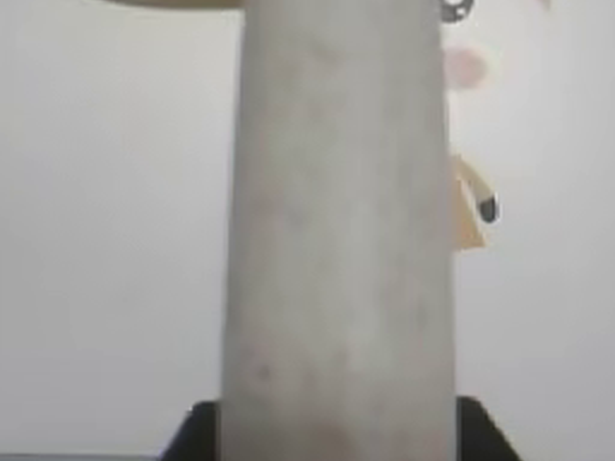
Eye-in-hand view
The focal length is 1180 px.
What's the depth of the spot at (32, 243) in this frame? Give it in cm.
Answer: About 29.1cm
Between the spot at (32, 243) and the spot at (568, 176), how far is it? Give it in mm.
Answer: About 135mm
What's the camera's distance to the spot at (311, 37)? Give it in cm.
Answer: About 9.3cm
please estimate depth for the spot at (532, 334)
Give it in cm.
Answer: About 29.6cm
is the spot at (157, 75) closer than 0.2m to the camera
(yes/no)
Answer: No
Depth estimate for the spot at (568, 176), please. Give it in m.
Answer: About 0.298m
